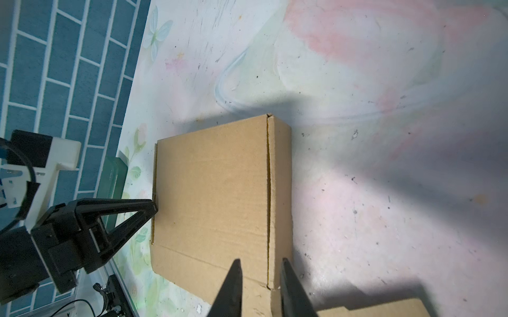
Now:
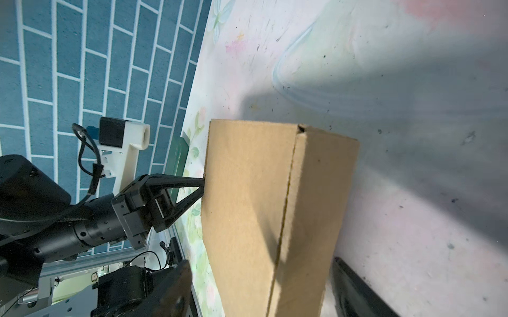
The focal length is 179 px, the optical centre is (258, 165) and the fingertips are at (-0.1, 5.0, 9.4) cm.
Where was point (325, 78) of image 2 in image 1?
[259, 94]
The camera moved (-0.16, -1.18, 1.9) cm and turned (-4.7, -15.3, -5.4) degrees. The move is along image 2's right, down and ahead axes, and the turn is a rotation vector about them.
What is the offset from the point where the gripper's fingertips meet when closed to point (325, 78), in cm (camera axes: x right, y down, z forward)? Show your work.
In image 1: (259, 94)
Lens distortion: small
With the camera's turn undone = (259, 94) rotated by (4.7, 15.3, 5.4) degrees = (317, 76)
Parallax in x = 317 - 325 = -8 px, too small to triangulate
Depth ~ 18.4 cm
Right of the camera ~ 6.9 cm
Down from the camera ~ -8.5 cm
From the fingertips = (right, down, depth) - fingertips = (6.9, -8.5, 18.4) - (-0.1, 5.0, 9.4) = (7.0, -13.5, 9.0) cm
If I closed now, would that point be between the fingertips? no
